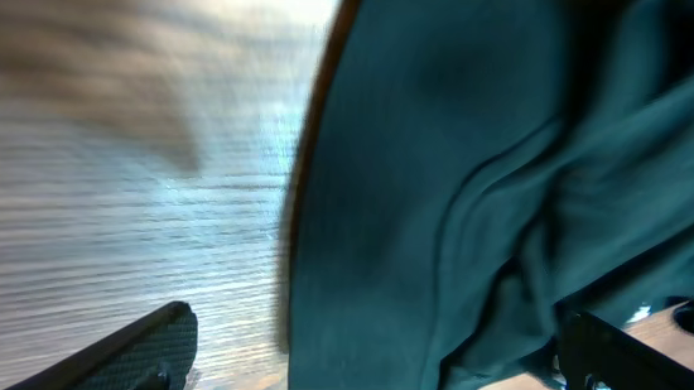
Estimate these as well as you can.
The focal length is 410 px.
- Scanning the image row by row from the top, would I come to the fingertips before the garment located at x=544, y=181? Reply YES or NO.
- NO
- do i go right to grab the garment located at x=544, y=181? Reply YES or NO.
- YES
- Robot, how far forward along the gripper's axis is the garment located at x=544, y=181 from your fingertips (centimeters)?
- Around 5.5 cm
